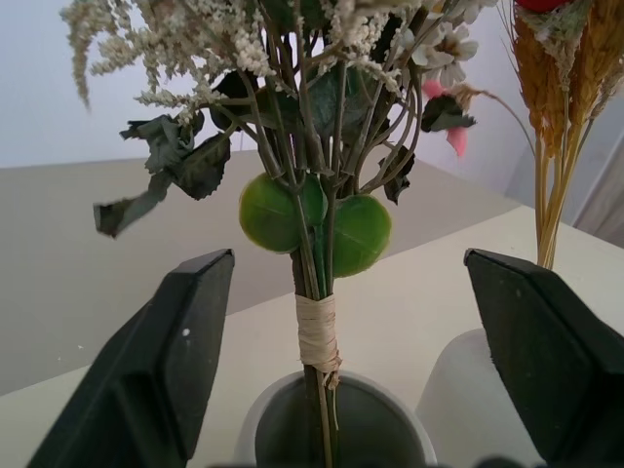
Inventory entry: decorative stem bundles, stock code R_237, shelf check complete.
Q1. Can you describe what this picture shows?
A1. Two open black gripper jaws frame a bouquet of pale flowers and dark leaves standing in a container on a light surface, with golden dried stems in a white container to the right.

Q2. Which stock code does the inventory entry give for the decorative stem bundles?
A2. The stock code is R_237.

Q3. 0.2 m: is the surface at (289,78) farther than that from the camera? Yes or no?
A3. No

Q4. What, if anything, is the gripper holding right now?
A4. The gripper is not holding anything; its jaws are open.

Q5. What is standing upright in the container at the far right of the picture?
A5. Golden, wheat-like dried stems

